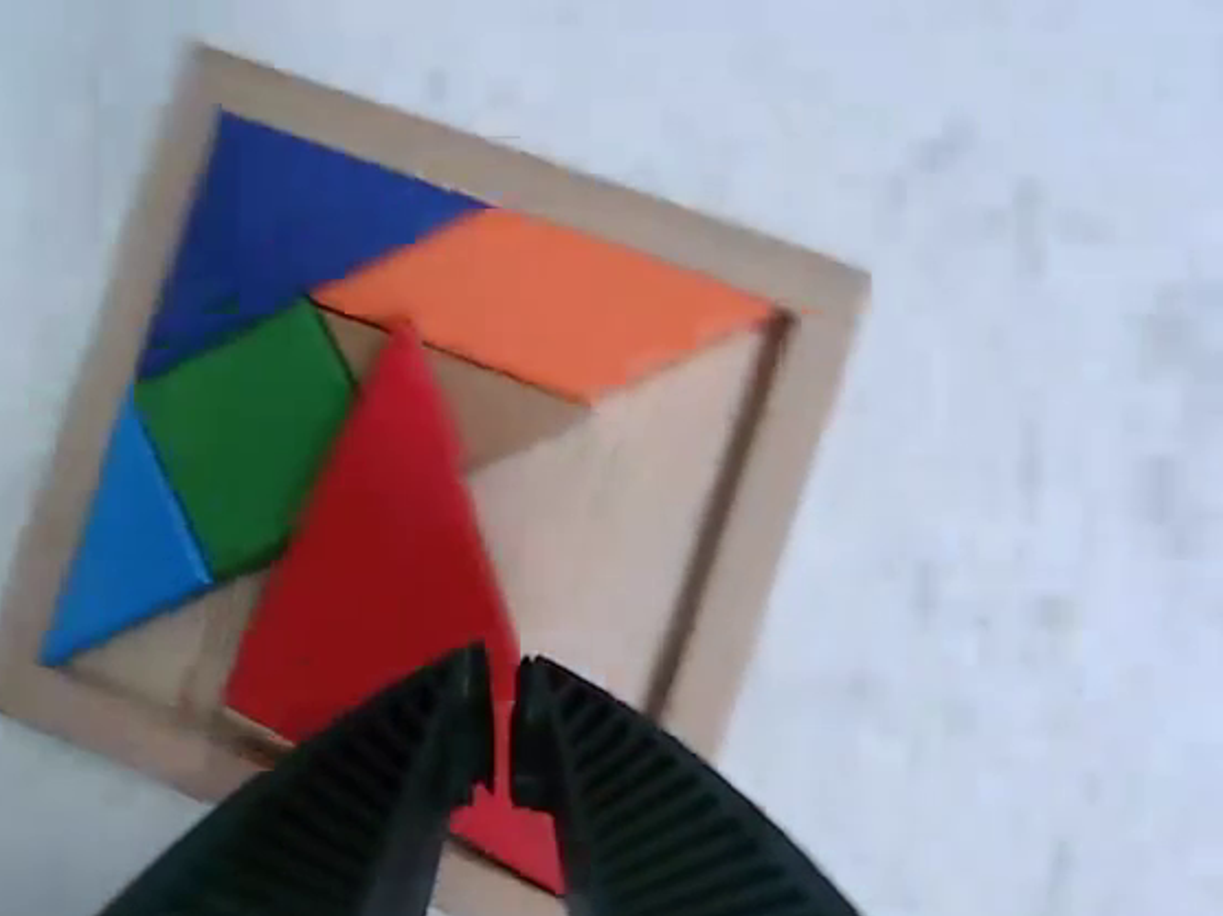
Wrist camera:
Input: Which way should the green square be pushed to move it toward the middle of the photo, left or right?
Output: right
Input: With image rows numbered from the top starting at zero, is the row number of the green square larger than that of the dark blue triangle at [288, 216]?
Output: yes
